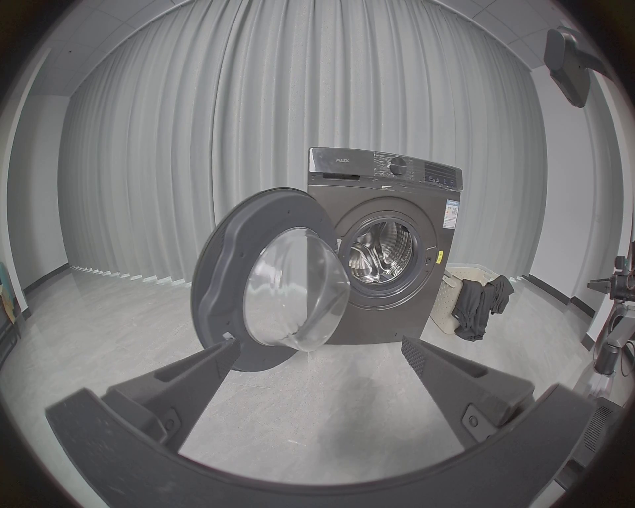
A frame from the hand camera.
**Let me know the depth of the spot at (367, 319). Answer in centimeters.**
about 70.8 centimeters

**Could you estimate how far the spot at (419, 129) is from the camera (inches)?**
about 35.1 inches

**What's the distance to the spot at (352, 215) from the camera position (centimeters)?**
about 57.1 centimeters

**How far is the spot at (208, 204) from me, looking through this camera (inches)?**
about 39.2 inches

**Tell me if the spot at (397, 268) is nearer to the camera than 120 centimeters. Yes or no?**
yes

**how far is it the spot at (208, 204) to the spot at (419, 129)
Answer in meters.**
about 1.496 meters

